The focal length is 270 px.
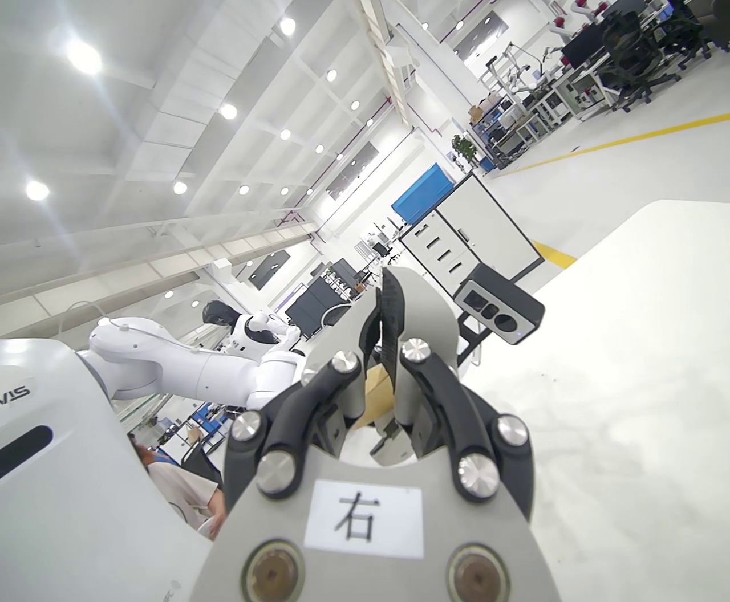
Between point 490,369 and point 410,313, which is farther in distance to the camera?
point 490,369

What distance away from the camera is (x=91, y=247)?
342.8 cm

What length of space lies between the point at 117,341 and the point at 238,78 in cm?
410.8

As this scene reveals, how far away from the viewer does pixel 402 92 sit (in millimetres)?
5448

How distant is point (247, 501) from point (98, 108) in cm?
399.8

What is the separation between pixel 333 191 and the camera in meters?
6.52

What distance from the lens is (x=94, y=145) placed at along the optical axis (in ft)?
8.77

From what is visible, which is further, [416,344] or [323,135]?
[323,135]

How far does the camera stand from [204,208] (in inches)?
185.77

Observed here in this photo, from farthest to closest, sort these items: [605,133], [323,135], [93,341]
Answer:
[323,135] → [605,133] → [93,341]

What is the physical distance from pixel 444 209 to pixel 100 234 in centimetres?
438.9

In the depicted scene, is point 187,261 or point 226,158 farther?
point 187,261

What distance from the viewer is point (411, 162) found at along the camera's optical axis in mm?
6120

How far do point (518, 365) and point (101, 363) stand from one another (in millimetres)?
695

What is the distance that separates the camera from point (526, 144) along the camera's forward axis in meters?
5.48

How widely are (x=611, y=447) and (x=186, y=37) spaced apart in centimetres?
404.6

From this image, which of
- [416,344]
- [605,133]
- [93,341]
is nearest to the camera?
[416,344]

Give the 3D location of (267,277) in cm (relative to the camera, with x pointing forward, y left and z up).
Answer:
(623.8, 229.1, 14.2)

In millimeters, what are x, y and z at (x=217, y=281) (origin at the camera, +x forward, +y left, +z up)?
(5257, 2956, 27)

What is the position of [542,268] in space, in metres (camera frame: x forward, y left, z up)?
(2.068, -1.339, 0.114)

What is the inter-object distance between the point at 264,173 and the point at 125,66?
2.94 m

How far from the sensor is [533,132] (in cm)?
523.7

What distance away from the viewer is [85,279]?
357.3cm
